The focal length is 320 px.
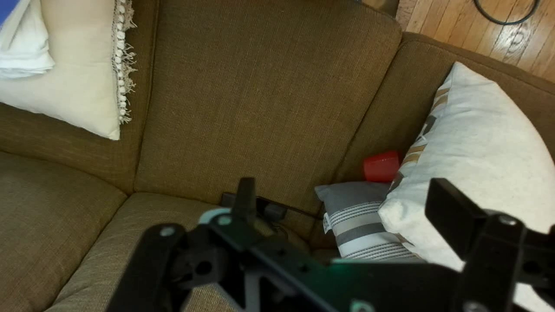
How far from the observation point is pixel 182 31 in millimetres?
737

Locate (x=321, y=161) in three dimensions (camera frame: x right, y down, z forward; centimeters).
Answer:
(10.8, 1.2, 81.5)

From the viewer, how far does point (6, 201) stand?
756mm

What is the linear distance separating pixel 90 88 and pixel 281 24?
1.455 feet

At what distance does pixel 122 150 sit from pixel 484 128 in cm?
85.3

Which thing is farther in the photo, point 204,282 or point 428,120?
point 428,120

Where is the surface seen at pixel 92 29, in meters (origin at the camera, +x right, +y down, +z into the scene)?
(-0.377, -0.257, 0.640)

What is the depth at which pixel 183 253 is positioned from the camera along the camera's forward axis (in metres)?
0.104

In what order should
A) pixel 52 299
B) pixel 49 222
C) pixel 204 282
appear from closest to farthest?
pixel 204 282
pixel 52 299
pixel 49 222

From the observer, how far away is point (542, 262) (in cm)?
11.1

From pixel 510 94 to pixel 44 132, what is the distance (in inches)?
45.55

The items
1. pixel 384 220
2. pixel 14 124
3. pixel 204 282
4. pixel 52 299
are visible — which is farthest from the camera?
pixel 14 124

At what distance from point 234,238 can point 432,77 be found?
74.4cm

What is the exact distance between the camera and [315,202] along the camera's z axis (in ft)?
2.809

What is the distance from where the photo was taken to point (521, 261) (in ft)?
0.293

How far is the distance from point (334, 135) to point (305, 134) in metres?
0.072

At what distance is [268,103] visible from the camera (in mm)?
770

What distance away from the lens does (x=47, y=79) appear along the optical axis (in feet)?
2.134

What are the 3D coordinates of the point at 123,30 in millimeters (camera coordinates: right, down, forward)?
(-338, -275, 691)

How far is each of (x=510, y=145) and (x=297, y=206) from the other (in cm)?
49.3

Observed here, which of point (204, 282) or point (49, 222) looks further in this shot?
point (49, 222)

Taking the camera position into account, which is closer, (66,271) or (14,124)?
(66,271)

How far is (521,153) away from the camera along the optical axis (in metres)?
0.551
